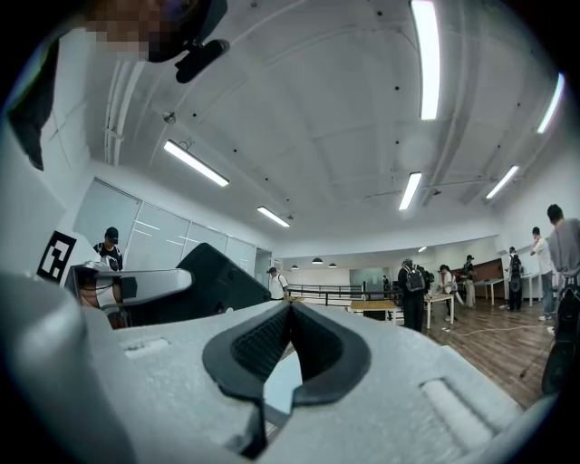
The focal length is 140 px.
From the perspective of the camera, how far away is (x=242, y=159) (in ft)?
8.824

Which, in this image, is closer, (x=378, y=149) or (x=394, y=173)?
(x=378, y=149)

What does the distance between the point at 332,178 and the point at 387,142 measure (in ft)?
4.788

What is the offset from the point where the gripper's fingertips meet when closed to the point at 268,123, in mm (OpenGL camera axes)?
(-384, 1935, -1858)

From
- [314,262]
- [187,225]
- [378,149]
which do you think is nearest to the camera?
[378,149]

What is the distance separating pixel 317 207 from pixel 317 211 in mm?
409

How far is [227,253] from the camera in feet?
11.144

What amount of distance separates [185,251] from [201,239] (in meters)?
0.472

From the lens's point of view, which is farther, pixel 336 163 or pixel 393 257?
pixel 393 257

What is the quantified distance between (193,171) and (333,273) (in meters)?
7.451

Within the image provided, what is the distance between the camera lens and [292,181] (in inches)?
132.27

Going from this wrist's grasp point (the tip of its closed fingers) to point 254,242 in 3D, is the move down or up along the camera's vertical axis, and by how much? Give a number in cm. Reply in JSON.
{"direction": "down", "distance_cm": 25.8}

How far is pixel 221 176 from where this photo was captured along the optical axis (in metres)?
2.056

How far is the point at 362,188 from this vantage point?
3275 millimetres

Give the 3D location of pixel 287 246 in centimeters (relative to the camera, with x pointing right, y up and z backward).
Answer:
(-13.7, -49.4, -503.5)

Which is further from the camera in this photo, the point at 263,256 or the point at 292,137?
the point at 263,256

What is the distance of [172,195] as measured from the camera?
229.5 centimetres

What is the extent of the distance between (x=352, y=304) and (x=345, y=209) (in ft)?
9.559

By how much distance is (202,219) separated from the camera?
2872mm

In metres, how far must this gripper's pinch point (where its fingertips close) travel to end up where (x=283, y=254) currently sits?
4.979

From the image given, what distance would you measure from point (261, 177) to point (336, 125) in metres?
2.058

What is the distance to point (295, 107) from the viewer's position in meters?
1.684

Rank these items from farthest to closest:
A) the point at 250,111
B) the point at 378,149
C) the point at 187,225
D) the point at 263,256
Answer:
1. the point at 263,256
2. the point at 187,225
3. the point at 378,149
4. the point at 250,111

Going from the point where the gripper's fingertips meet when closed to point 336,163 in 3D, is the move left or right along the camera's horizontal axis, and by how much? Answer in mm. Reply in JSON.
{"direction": "right", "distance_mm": 990}

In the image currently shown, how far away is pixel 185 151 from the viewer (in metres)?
1.488

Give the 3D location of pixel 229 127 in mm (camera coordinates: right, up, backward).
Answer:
(-1116, 1912, -1980)

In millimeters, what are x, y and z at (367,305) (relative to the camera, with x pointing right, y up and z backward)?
(1755, -1688, -2689)
